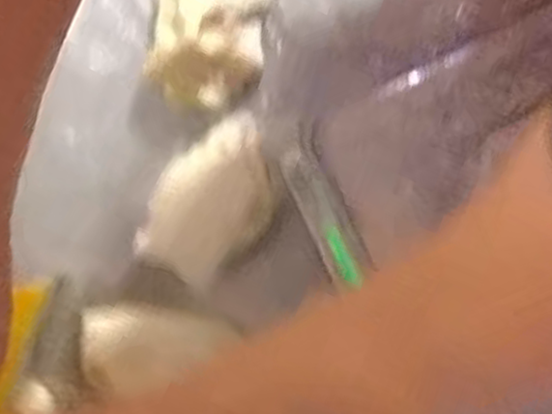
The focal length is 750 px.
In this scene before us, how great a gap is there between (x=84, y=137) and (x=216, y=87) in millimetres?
102

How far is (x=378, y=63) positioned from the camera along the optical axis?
52.4 cm

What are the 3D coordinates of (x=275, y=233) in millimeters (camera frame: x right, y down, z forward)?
(0, 17, 504)

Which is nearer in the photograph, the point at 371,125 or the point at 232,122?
the point at 371,125

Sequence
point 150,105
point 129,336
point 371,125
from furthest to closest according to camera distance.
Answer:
point 150,105 → point 129,336 → point 371,125

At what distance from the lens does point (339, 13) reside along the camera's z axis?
533 millimetres

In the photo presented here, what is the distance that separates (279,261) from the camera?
0.502 meters

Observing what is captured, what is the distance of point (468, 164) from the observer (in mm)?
402

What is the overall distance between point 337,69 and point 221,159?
0.105 meters

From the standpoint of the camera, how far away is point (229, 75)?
0.523 m

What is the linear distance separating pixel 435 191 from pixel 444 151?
0.075ft

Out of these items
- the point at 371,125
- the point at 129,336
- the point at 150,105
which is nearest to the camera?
the point at 371,125

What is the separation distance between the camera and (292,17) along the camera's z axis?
0.533m

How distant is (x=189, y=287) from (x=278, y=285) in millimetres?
57

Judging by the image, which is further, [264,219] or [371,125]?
[264,219]

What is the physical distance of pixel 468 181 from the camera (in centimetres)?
40.1

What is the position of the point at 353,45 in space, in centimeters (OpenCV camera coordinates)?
(5.6, -11.6, 52.9)

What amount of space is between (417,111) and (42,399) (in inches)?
11.73

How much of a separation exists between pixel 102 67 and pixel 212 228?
0.149 metres

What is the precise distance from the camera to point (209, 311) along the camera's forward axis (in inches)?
19.52

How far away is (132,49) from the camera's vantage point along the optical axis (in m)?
0.549

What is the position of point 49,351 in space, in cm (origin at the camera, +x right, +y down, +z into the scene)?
(-14.2, 9.1, 51.2)

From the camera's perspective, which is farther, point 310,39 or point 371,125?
point 310,39
